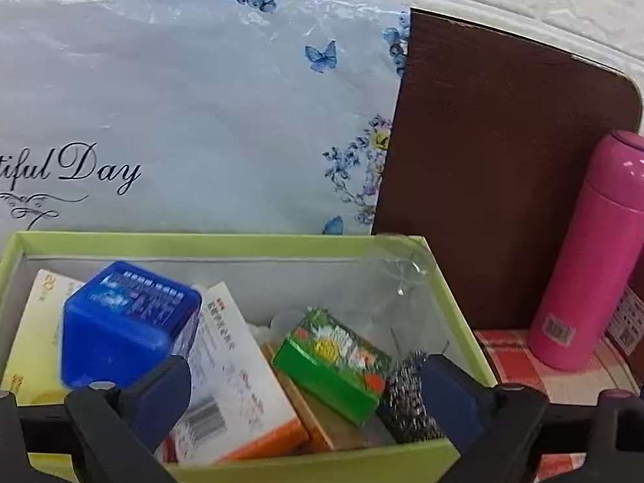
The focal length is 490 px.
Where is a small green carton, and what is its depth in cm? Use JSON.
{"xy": [336, 365], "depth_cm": 25.7}
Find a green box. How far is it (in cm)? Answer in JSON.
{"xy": [221, 244], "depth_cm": 30.6}
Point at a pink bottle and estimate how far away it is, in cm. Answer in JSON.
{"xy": [603, 253], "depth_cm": 30.9}
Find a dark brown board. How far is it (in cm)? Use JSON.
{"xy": [496, 188], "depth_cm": 32.7}
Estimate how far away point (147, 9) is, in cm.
23.3
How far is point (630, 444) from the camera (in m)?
0.076
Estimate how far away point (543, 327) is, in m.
0.364
